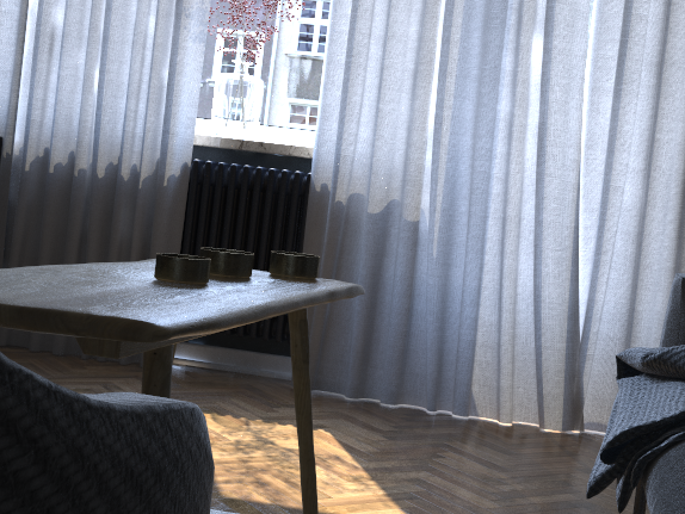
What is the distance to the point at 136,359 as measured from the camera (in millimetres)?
3825

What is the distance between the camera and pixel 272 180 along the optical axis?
369 centimetres

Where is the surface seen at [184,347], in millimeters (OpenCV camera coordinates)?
(-573, 330, 3933)

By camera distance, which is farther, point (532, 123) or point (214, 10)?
point (214, 10)

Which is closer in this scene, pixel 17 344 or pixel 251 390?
pixel 251 390

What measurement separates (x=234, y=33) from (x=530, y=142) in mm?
1308

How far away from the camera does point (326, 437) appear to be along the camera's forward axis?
298cm

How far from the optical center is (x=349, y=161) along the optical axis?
3.57 m

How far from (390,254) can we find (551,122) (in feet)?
2.29

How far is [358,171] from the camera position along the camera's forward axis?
11.8ft

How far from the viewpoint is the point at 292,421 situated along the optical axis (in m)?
3.14

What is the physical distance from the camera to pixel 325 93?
11.9ft

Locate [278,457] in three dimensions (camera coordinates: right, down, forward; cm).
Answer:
(-16, 51, 270)

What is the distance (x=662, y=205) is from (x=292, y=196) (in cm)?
125

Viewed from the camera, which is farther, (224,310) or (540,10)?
(540,10)

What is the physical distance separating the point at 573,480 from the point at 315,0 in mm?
2124

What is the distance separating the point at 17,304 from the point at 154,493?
540mm

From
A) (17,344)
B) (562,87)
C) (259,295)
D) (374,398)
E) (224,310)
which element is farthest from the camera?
(17,344)

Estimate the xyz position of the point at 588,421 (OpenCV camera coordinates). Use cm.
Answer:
(81, 54, 345)

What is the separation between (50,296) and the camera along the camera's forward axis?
38.8 inches

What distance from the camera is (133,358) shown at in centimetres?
382

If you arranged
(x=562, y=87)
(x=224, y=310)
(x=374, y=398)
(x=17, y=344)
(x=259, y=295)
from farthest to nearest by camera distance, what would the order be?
1. (x=17, y=344)
2. (x=374, y=398)
3. (x=562, y=87)
4. (x=259, y=295)
5. (x=224, y=310)

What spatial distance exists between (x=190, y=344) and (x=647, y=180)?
174cm
